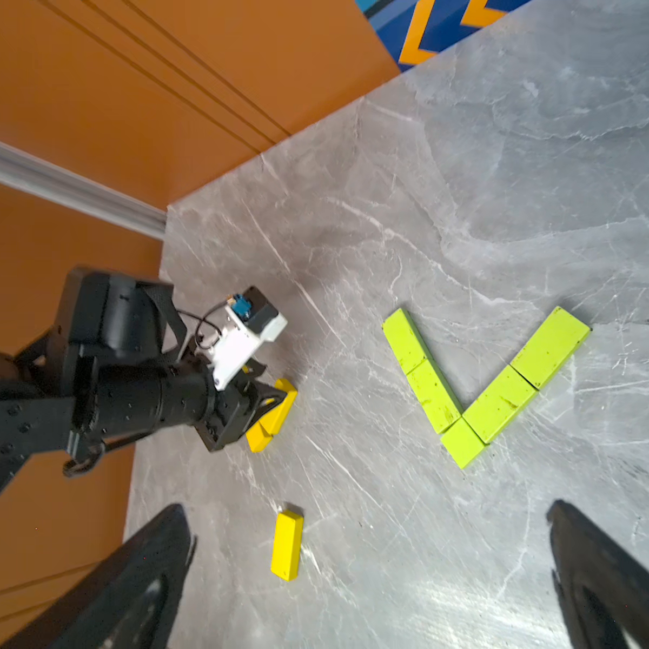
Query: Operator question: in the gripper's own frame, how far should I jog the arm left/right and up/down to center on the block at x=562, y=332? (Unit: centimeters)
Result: 15.4 cm right and 5.4 cm down
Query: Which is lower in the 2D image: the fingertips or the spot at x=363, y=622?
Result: The spot at x=363, y=622
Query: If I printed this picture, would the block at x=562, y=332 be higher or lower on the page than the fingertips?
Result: Higher
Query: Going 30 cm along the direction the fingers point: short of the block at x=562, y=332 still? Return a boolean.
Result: False
